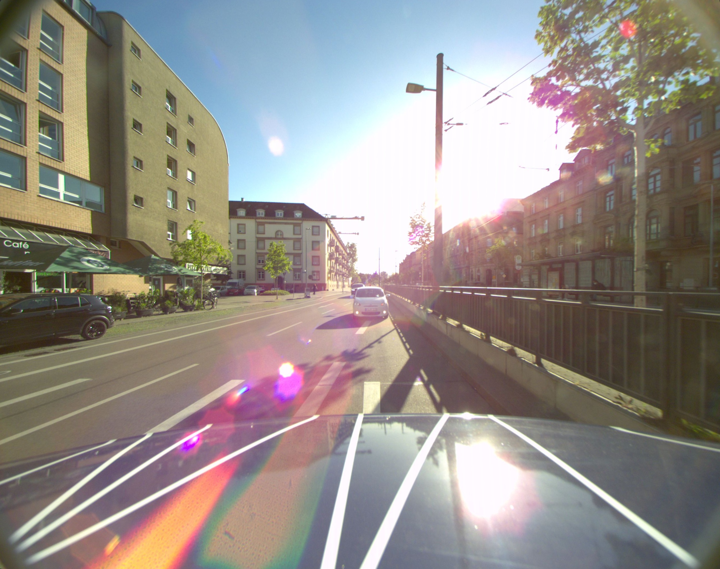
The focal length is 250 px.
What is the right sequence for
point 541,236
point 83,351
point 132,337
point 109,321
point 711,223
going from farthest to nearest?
point 541,236 → point 711,223 → point 132,337 → point 109,321 → point 83,351

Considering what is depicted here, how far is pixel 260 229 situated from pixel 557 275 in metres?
49.7

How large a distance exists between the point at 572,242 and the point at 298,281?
4573 cm

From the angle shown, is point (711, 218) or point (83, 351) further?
point (711, 218)

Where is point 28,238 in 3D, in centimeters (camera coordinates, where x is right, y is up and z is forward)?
(-1712, 253, 1300)

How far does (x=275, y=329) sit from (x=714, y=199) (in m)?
33.6

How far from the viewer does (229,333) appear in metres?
9.63

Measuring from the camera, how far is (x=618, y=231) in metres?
27.2

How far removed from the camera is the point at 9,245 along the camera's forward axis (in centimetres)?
1184

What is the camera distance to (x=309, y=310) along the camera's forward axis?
17629 mm

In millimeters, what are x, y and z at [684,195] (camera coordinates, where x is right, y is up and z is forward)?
(27408, 7790, 21459)

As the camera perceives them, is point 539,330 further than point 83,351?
No

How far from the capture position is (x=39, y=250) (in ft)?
42.4

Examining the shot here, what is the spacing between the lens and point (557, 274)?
1852 centimetres

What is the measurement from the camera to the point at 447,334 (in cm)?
672

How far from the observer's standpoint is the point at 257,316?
15345 millimetres

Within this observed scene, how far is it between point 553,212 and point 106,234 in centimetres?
4971

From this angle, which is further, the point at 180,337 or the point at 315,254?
the point at 315,254

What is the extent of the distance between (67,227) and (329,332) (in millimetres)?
17439

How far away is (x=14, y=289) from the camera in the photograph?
8.95 meters

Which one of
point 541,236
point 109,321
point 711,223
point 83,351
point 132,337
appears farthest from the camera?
point 541,236

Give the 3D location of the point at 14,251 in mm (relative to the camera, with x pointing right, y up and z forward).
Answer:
(-16389, 1696, 11926)

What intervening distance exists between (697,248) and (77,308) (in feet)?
125
